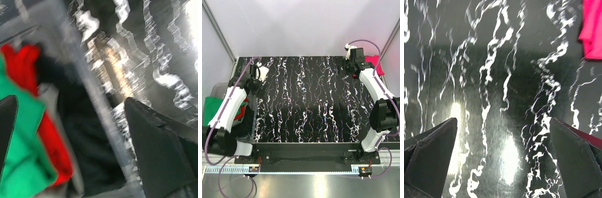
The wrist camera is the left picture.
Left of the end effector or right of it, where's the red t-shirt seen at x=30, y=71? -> Left.
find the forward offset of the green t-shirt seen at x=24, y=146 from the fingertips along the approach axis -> 1.5 centimetres.
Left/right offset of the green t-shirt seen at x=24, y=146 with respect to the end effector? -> Left 5.8 centimetres.
